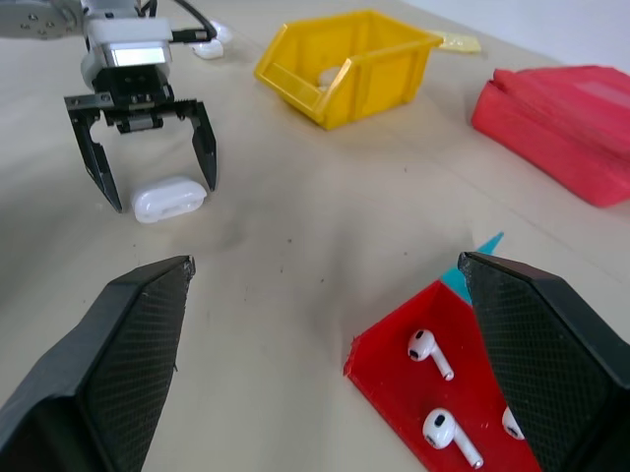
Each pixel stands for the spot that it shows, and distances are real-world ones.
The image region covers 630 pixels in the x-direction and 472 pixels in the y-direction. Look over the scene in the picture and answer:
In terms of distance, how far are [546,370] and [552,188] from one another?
0.38 metres

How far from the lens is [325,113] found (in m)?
0.41

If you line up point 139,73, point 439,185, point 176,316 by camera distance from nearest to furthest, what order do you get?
point 176,316 → point 139,73 → point 439,185

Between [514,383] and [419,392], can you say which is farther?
[419,392]

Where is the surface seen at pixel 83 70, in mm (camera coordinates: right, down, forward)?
(-173, -126, 297)

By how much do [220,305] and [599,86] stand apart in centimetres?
45.4

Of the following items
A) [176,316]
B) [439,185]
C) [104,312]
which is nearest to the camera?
[104,312]

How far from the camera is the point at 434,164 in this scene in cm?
40.1

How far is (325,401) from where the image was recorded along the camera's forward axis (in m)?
0.22

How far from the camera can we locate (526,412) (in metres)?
0.07

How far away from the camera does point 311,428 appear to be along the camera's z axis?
0.21 metres

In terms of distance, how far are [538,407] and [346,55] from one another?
1.744 feet

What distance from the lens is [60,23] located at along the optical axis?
0.943ft

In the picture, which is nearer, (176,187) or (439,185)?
(176,187)

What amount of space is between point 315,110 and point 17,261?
0.959 ft

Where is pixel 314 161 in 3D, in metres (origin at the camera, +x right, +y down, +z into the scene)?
(0.005, -0.072, 0.387)

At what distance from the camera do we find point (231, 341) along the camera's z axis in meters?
0.24

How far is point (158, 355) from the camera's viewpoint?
0.08 m

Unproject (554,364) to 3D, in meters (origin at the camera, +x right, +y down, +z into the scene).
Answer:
(0.042, 0.022, 0.066)

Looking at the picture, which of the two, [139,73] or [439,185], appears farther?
[439,185]

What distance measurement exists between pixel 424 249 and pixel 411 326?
82 millimetres

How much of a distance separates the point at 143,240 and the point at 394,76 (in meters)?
0.32

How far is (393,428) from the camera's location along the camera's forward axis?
0.21m
